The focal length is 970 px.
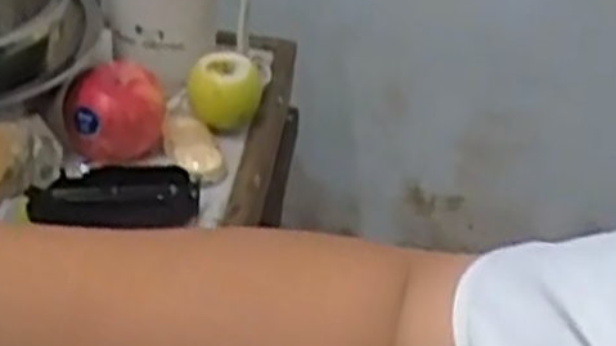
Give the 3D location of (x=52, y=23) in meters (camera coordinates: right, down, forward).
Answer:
(-0.184, -0.107, 0.694)

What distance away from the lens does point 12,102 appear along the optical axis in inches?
26.55

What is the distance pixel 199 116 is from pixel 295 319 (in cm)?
43.5

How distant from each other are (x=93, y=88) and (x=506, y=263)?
43.5 centimetres

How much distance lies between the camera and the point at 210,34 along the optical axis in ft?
2.591

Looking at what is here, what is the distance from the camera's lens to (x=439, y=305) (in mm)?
356

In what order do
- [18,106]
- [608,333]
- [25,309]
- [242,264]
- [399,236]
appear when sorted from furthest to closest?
[399,236]
[18,106]
[242,264]
[25,309]
[608,333]

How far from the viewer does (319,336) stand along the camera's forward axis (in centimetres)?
32.8

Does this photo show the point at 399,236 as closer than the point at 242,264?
No

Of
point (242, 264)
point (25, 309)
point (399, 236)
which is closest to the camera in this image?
point (25, 309)

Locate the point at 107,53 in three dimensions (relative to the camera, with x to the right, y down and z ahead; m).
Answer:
(-0.161, -0.096, 0.776)

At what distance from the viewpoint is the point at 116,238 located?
0.317 metres

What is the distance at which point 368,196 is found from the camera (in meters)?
1.442

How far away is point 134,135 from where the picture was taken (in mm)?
684

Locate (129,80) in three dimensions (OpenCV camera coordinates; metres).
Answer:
(-0.126, -0.065, 0.680)

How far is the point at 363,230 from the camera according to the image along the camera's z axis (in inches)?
58.32

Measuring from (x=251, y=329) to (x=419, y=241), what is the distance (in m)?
1.192

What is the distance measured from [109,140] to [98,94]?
0.112ft

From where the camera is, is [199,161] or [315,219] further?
[315,219]

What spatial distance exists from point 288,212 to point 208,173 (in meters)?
0.886

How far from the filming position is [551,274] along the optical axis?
301 millimetres

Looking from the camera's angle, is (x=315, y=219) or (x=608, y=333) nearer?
(x=608, y=333)

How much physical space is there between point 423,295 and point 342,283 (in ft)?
0.112
